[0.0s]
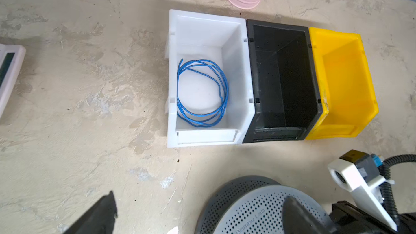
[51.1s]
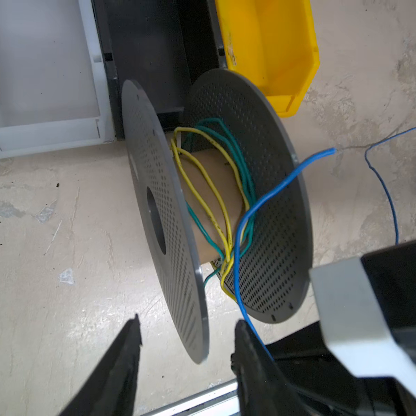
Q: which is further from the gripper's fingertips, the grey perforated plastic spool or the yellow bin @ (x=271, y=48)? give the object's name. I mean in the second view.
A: the yellow bin
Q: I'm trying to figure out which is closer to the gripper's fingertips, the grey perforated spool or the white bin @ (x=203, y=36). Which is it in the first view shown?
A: the grey perforated spool
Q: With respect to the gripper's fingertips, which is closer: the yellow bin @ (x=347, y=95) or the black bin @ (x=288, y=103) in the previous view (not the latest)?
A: the black bin
